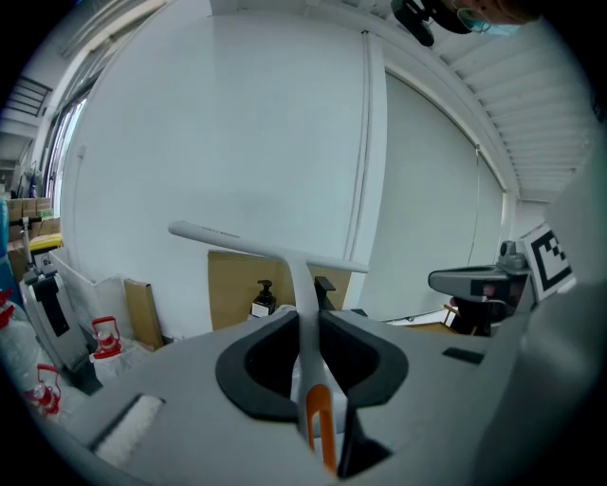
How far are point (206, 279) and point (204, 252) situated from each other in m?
0.117

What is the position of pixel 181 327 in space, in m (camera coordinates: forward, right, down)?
(0.542, -0.639, 0.448)

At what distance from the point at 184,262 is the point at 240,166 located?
0.460 metres

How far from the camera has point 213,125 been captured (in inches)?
16.93

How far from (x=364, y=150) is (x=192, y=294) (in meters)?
1.015

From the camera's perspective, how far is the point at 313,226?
0.574m

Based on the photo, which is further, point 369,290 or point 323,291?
point 369,290

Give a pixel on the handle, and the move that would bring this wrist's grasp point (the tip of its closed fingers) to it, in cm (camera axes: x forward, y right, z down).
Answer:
(303,293), offset (0.1, -0.8, -1.2)

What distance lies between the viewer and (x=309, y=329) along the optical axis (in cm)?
9.8

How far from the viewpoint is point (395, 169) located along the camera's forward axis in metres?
0.750

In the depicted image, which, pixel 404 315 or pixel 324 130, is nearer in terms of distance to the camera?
pixel 324 130

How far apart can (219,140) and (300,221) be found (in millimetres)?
466

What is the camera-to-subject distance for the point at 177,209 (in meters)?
0.464

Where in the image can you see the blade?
(249, 243)

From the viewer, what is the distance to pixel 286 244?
566 mm

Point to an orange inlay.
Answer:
(324, 422)

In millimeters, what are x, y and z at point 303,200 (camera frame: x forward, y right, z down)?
(550, -1, -163)

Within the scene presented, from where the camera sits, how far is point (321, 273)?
22.82 inches

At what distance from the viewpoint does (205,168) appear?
18.07 inches

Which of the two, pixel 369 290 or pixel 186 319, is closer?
pixel 186 319
